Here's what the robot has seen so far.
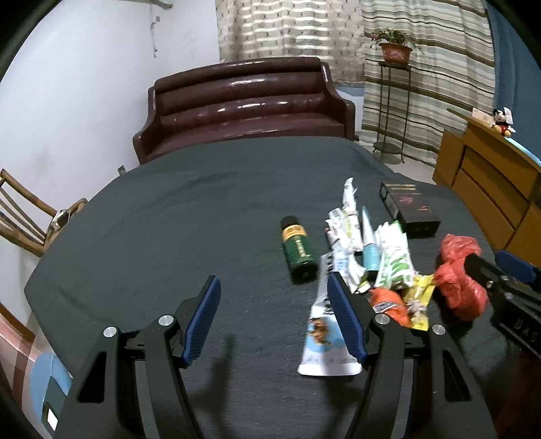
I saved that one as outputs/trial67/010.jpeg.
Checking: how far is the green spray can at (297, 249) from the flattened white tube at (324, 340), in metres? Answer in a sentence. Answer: The distance from the green spray can at (297, 249) to the flattened white tube at (324, 340) is 0.080 meters.
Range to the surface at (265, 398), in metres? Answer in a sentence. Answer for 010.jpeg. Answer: The surface at (265, 398) is at a depth of 0.104 meters.
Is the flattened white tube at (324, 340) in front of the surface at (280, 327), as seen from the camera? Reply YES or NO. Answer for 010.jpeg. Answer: YES
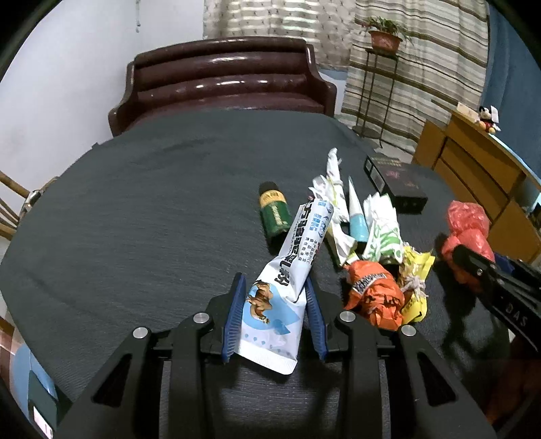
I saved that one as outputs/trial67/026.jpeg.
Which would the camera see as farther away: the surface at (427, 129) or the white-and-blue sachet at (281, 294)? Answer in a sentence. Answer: Of the surface at (427, 129) and the white-and-blue sachet at (281, 294), the more remote from the camera is the surface at (427, 129).
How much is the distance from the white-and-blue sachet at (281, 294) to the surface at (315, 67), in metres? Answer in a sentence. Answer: In the real scene, the white-and-blue sachet at (281, 294) and the surface at (315, 67) are separated by 2.161 meters, point to point.
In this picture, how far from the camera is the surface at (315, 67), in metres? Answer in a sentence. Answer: In camera coordinates, the surface at (315, 67) has a depth of 1.524 meters.
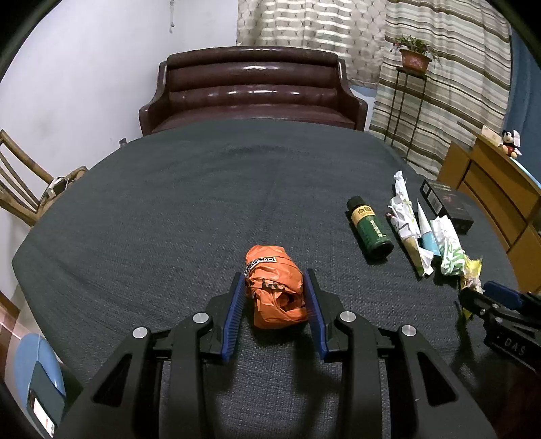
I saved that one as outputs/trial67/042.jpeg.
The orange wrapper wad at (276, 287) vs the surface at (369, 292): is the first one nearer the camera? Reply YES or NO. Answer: YES
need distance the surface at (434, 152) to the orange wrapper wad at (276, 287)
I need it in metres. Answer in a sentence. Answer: The surface at (434, 152) and the orange wrapper wad at (276, 287) sit about 2.231 meters from each other.
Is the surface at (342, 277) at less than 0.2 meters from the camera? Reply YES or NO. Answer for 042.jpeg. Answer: YES
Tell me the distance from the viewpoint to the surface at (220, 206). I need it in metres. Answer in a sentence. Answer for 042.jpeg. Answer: Measured from the camera, the surface at (220, 206) is 0.205 meters away.
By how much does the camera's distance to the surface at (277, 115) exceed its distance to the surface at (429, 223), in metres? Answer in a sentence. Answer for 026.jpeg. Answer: Behind the surface at (429, 223), at a greater camera distance, sits the surface at (277, 115), by 0.245 meters.
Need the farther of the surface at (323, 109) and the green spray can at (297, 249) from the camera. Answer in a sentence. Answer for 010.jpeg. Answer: In terms of distance to the camera, between the surface at (323, 109) and the green spray can at (297, 249) the larger belongs to the surface at (323, 109).
